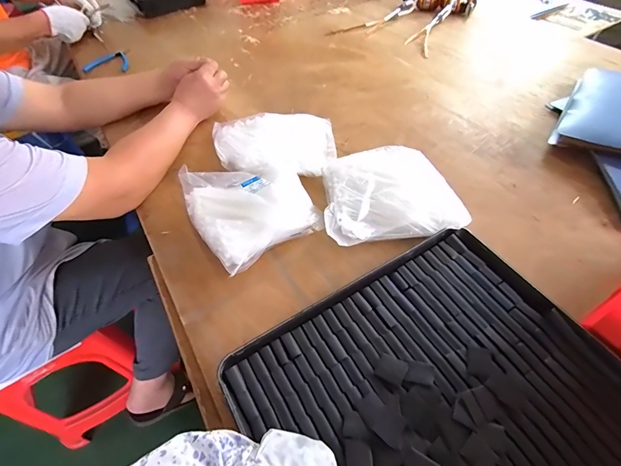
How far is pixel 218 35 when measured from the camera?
1.06 m

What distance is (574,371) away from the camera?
0.37 metres

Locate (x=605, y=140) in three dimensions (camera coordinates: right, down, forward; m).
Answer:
(0.495, -0.155, 0.569)

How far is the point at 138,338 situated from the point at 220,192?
611mm

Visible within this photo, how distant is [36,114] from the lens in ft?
2.25

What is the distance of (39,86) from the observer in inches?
26.74

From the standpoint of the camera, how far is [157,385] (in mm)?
959

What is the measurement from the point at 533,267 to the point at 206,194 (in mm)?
497

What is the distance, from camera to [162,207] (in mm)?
596

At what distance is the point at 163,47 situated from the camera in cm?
101.1

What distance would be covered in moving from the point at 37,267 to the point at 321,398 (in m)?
0.65

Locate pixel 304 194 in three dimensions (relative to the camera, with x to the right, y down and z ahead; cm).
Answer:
(-1.0, -6.4, 56.1)

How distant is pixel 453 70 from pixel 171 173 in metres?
0.70

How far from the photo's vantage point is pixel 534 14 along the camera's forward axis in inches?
43.30

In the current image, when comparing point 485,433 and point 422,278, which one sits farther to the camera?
point 422,278

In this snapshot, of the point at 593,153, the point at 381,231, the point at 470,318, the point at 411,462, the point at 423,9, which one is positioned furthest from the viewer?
the point at 423,9

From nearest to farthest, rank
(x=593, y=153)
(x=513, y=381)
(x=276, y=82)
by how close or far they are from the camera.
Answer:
(x=513, y=381) → (x=593, y=153) → (x=276, y=82)

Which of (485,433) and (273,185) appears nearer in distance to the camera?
(485,433)

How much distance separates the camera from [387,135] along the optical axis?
0.69m

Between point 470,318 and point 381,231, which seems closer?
point 470,318

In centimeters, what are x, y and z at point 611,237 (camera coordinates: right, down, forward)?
(43.5, 0.6, 48.9)

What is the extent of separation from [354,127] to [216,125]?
290 millimetres

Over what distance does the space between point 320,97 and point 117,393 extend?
3.223 feet
